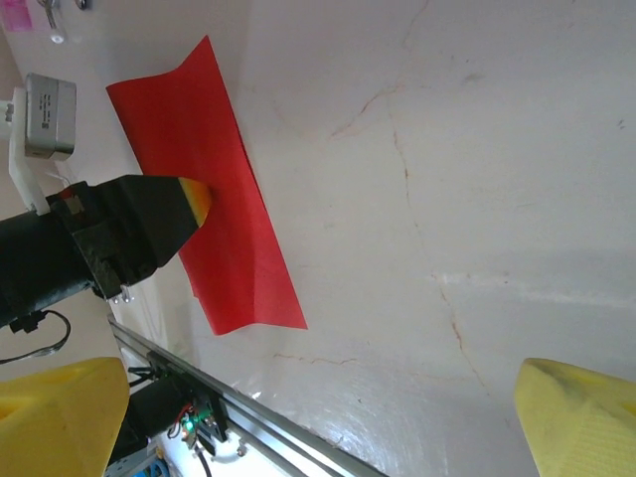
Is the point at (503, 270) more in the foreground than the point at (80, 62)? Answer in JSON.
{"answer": true}
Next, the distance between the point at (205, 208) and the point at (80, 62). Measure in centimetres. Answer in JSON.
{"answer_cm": 26.8}
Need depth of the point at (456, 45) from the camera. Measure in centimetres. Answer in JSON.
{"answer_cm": 13.6}
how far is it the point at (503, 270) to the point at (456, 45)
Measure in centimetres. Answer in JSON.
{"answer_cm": 8.5}
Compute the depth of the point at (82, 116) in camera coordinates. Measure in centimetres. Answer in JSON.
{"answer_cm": 45.7}
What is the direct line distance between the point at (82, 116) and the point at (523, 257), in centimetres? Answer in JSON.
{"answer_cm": 49.5}
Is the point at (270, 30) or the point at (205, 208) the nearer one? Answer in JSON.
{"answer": "point at (270, 30)"}
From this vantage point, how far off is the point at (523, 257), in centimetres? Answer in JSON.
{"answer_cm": 14.4}
